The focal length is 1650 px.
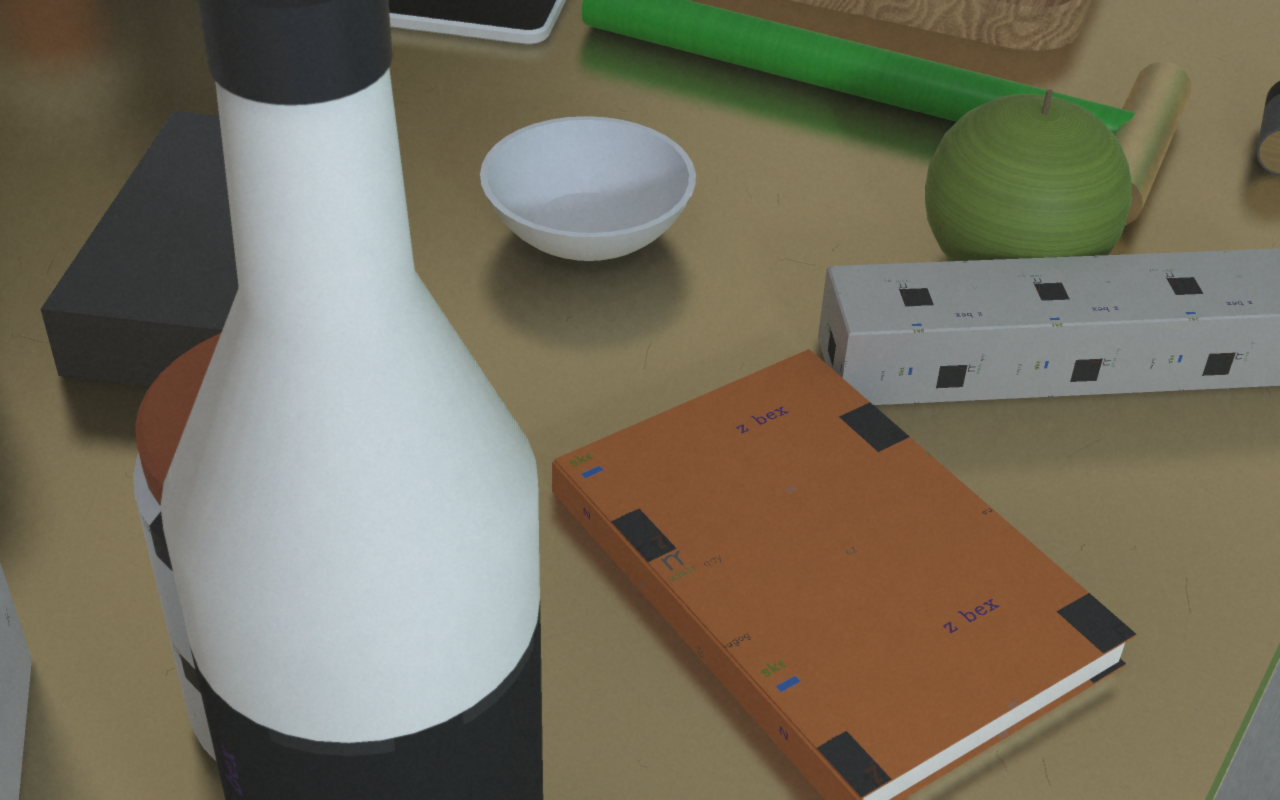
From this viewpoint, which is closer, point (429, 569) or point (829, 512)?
point (429, 569)

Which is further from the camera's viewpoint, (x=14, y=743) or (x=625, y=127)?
(x=625, y=127)

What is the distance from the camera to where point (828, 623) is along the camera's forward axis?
1.759 feet

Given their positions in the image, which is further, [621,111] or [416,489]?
[621,111]

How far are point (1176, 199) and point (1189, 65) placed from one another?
0.128 m

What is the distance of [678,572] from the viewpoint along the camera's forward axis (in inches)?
21.69

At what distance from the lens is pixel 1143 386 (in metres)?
0.649

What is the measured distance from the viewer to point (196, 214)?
66.4 cm

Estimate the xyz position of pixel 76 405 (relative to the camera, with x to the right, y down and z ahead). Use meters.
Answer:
(-0.215, 0.002, 0.628)

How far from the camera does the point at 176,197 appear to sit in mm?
673

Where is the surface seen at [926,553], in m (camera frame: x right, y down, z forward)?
(0.097, 0.052, 0.561)

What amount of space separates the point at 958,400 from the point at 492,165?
0.733ft

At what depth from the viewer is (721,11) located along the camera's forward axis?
82.3 centimetres

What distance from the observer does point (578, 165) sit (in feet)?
2.427

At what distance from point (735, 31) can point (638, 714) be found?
0.407 m

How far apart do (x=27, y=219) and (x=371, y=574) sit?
47.7cm

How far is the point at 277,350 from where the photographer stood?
0.962ft
